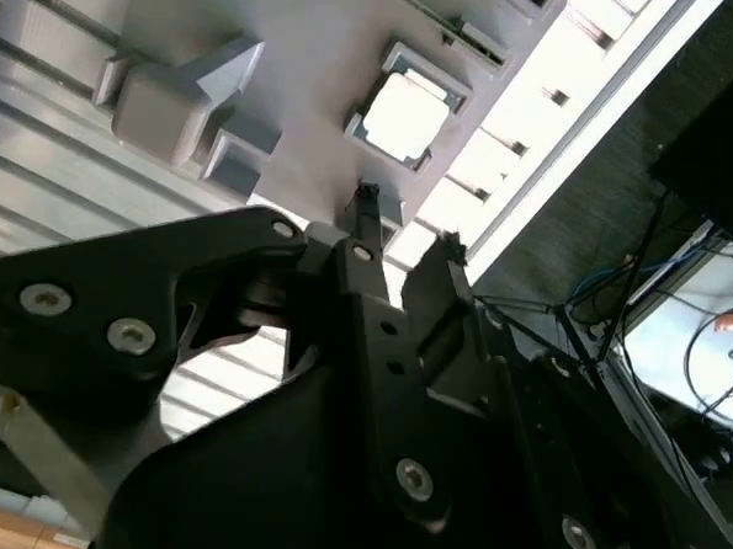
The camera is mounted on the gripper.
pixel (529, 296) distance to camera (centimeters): 144
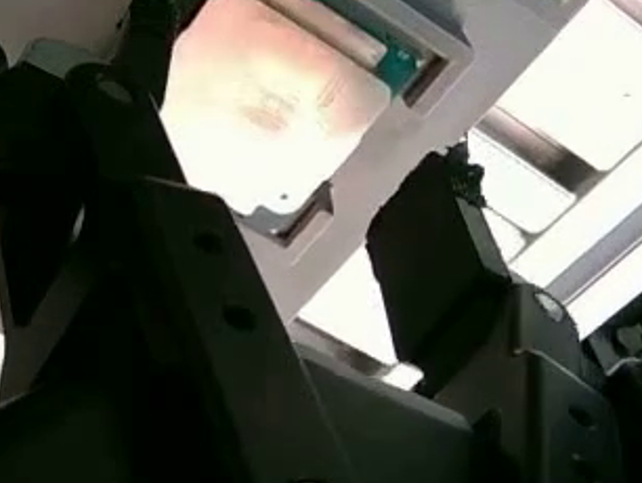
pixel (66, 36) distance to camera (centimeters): 17
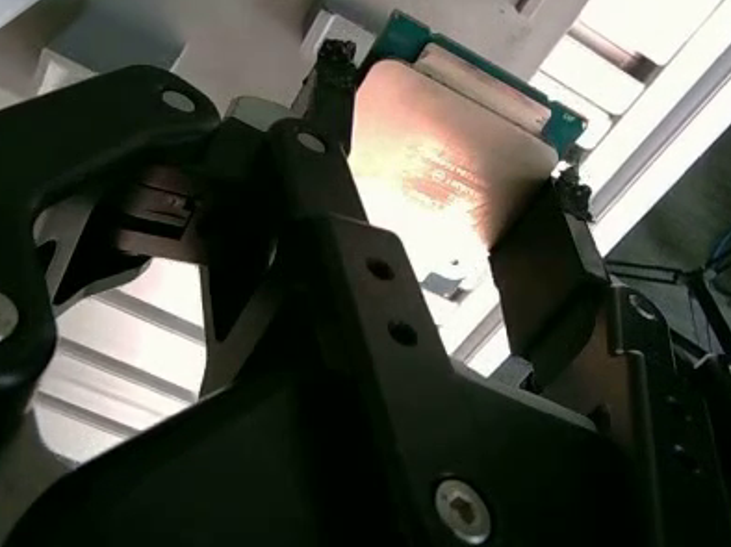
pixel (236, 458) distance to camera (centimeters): 7
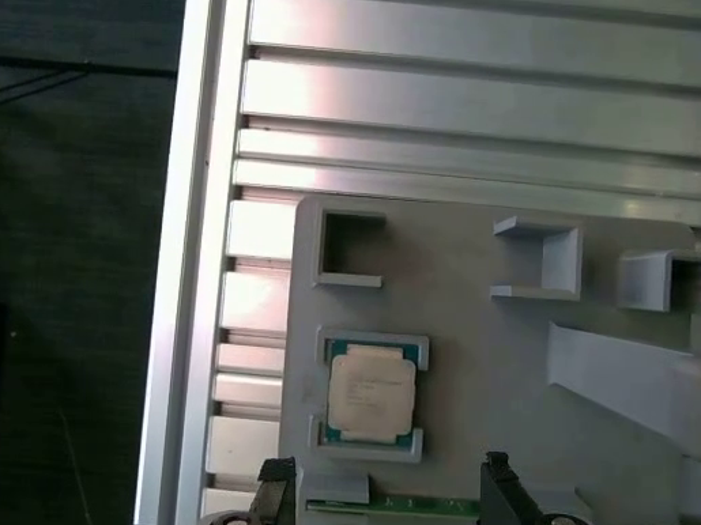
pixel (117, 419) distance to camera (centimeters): 114
